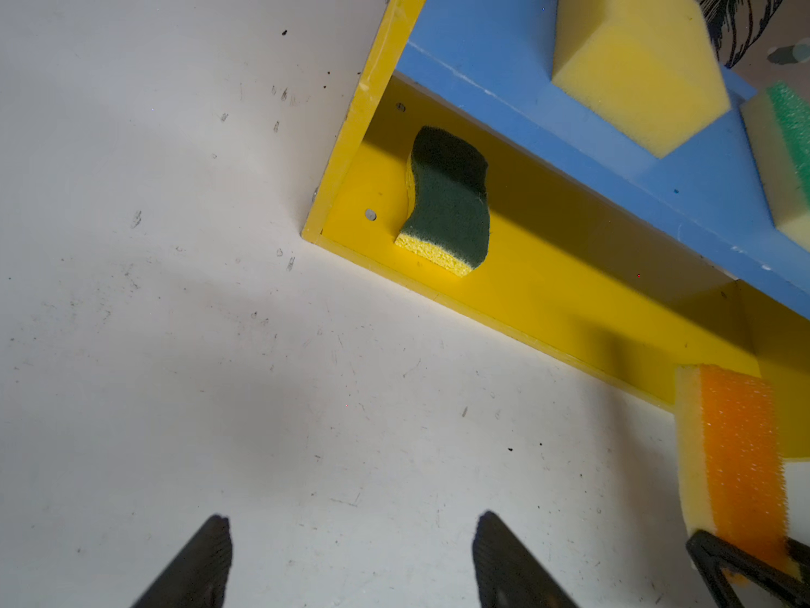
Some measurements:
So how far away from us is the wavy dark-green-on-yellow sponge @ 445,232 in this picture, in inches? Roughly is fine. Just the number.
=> 11
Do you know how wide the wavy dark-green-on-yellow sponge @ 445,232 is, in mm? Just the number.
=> 65
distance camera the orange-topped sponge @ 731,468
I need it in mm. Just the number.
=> 220
